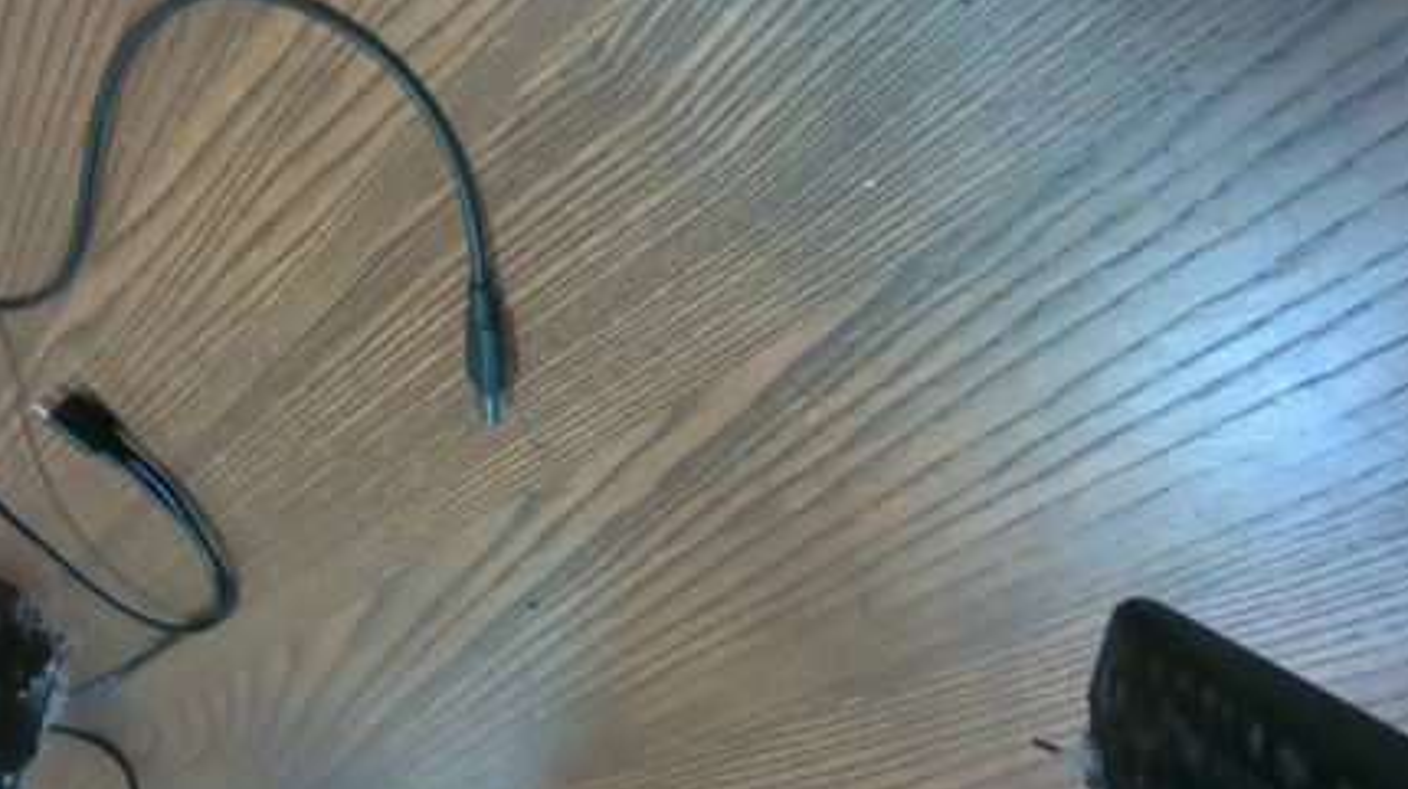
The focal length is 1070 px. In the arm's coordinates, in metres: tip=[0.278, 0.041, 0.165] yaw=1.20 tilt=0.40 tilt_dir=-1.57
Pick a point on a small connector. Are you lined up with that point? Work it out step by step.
Small connector: at (486, 329)
Going straight down, the gripper lands at: (884, 19)
Offset right in the image ≈ -0.101 m
Offset up in the image ≈ -0.110 m
Image right, in the arm's axes = (cos(yaw), sin(yaw)) = (cos(1.20), sin(1.20)) = (0.362, 0.932)
Image up, in the arm's axes = (-sin(yaw), cos(yaw)) = (-0.932, 0.362)
Move = offset right * image right + offset up * image up = -0.101 * (0.362, 0.932) + (-0.110) * (-0.932, 0.362) = (0.066, -0.134) m
Target = tip + move = (0.278, 0.041) + (0.066, -0.134) = (0.344, -0.093) m
Length of the move = sqrt(0.066^2 + (-0.134)^2) = 0.149 m
Lined up (within 0.02 m)? 0.149 >= 0.02, so no
